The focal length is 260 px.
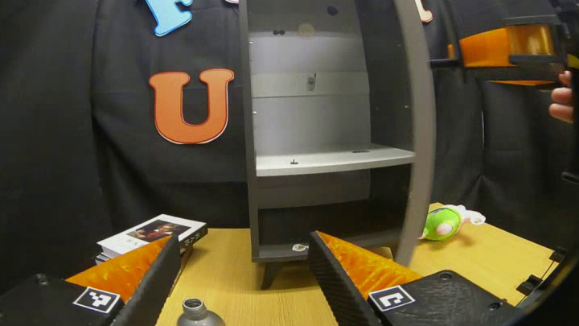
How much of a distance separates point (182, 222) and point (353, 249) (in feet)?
2.08

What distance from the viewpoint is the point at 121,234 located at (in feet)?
1.70

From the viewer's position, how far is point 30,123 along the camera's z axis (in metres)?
0.48

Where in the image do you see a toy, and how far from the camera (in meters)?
[445, 222], 0.598 meters

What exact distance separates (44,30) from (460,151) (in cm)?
180.7

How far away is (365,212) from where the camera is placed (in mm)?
671

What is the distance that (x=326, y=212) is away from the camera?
2.265ft

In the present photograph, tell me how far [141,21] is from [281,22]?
23.94 inches

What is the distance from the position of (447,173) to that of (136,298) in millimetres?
1289

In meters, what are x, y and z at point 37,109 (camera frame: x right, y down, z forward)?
(-0.780, -0.153, 0.495)

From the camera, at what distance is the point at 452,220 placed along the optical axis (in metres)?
0.59

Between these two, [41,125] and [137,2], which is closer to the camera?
[41,125]

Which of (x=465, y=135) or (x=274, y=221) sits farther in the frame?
(x=465, y=135)

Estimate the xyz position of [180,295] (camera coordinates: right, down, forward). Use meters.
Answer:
(-0.229, 0.359, 0.485)

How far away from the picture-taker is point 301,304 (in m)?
0.48

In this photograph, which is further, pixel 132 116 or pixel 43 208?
pixel 132 116

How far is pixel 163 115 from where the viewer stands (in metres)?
0.81

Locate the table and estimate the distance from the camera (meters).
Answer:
(284, 315), 0.444 meters

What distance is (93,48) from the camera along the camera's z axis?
0.67 meters

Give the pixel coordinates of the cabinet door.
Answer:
(421, 76)
